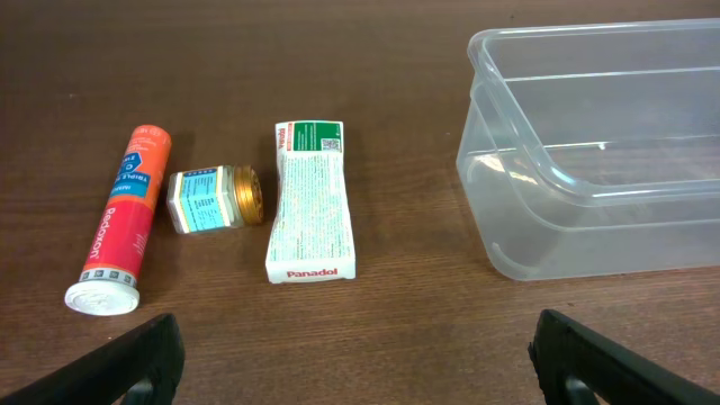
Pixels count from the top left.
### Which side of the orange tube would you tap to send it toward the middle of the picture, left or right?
left

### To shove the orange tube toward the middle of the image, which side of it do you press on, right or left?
left

